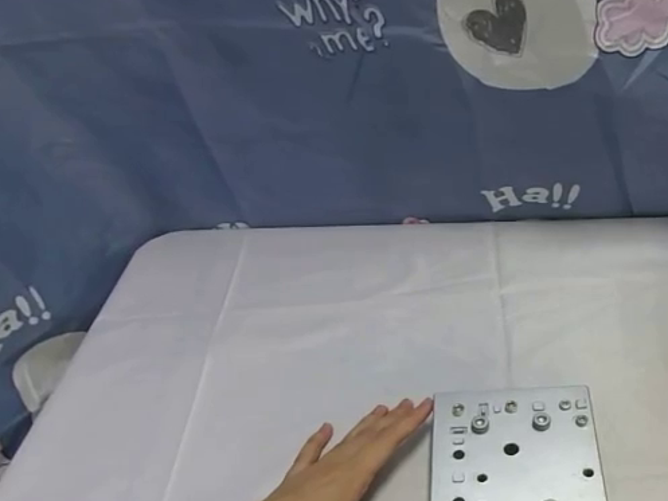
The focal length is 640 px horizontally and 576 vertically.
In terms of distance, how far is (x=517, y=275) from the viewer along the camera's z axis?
0.618 m

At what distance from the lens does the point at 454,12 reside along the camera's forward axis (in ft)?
1.668

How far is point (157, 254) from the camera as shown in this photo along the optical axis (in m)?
0.744

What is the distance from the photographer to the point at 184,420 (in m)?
0.561

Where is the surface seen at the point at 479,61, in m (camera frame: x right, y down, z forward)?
(0.115, -0.165, 0.523)

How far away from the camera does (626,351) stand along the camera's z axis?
51.2 centimetres

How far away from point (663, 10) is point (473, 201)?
0.263 m

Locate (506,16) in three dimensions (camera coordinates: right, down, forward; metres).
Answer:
(0.128, -0.192, 0.492)

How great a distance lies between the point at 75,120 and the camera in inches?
26.63

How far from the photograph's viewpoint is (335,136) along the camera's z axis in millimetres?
642

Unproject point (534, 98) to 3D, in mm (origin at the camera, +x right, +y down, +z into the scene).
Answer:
(166, -142, 539)

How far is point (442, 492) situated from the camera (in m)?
0.415

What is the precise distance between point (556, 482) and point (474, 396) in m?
0.096

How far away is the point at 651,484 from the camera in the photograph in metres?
0.415
